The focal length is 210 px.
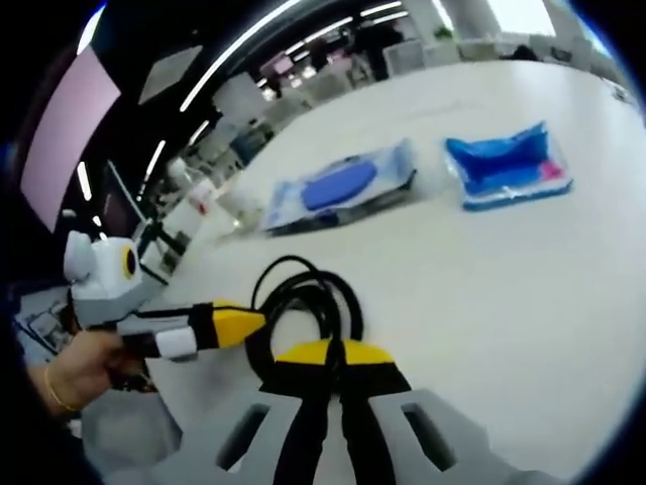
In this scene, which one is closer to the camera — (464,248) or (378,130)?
(464,248)

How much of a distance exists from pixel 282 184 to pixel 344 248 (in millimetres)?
180

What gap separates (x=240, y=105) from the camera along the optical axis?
396.5cm

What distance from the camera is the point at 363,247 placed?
0.627ft

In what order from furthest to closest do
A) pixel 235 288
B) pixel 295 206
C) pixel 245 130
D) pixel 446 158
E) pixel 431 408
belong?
pixel 245 130, pixel 295 206, pixel 235 288, pixel 446 158, pixel 431 408

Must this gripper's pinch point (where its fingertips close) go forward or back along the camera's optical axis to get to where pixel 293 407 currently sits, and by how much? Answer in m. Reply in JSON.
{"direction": "back", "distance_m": 0.075}

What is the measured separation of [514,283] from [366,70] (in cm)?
290.2

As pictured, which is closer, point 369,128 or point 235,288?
point 235,288

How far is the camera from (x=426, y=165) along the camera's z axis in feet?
0.716

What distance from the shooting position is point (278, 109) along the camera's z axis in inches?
92.83

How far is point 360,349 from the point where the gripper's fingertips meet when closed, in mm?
32

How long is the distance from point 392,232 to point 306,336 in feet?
0.379

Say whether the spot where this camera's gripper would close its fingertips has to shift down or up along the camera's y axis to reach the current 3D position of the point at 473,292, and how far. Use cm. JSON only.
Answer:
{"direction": "up", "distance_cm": 2.5}

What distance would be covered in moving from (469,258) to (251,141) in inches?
152.61

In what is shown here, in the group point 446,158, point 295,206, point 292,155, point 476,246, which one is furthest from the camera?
point 292,155

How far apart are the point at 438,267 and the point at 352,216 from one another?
105 mm

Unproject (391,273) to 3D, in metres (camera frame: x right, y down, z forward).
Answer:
(0.046, 0.021, 0.160)

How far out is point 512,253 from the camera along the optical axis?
0.369 ft

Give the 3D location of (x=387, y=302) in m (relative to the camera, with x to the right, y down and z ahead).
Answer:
(0.039, 0.040, 0.147)

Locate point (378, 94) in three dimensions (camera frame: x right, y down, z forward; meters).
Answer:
(0.149, -0.494, 0.556)

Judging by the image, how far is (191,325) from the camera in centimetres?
12.9

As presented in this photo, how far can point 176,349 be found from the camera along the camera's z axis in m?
0.113

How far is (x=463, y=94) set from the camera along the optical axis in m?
0.301

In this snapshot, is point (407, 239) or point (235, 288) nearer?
point (407, 239)

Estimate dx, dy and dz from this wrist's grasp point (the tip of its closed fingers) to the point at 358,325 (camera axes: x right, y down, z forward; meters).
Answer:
(0.007, -0.002, 0.008)

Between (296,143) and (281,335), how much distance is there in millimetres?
545

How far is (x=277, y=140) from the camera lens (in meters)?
0.787
